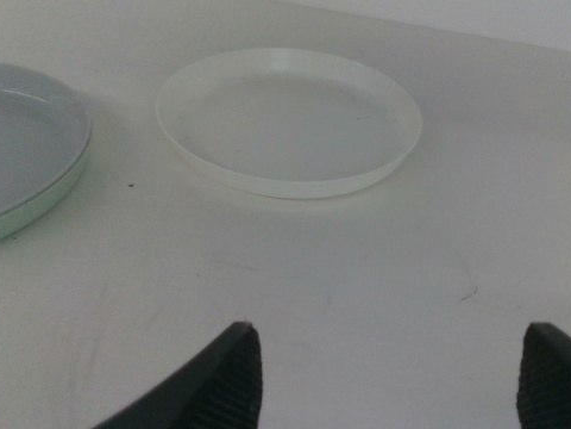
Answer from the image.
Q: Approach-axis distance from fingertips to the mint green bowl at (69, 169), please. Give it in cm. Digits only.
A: 20.4
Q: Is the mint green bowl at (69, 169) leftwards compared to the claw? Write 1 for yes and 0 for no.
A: 1
